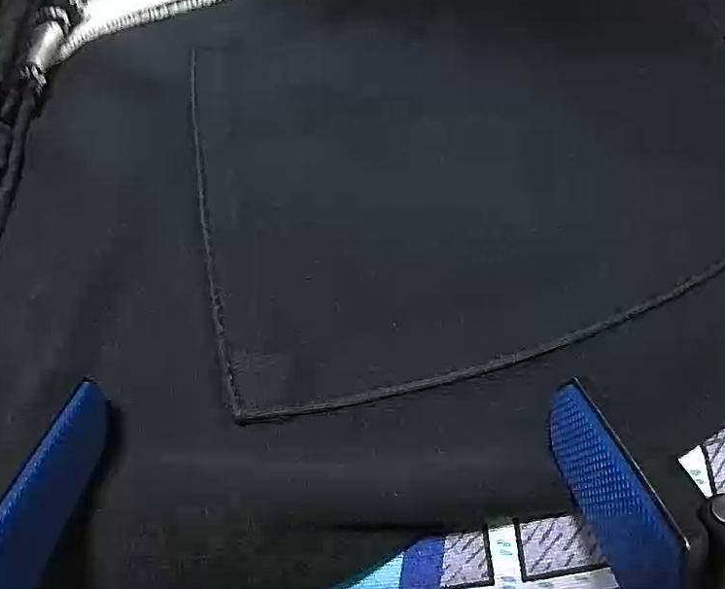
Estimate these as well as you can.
Question: Measure the straight-line distance from pixel (632,44) to pixel (630,565). In cm, please. No need to be exact.
Answer: 14

Question: Measure the straight-line distance from pixel (646,549) to pixel (103,569). In cm, please. No need to be exact.
Answer: 10

Question: Measure the straight-line distance from pixel (87,140) to pixel (510,525). In cm, please. No need to be exact.
Answer: 16

Question: What is the depth value of pixel (510,525)? In cm, please. No need to be exact.
Answer: 10

Question: Which is nearer to the camera, would you say: pixel (103,569) or pixel (614,192)?
Answer: pixel (103,569)

Question: Which is the closer of the two, pixel (632,44) or pixel (630,565)?
Answer: pixel (630,565)

Question: Determine whether pixel (646,549) is located at a distance greater than 20 cm from the camera. Reply YES or NO.
Answer: NO

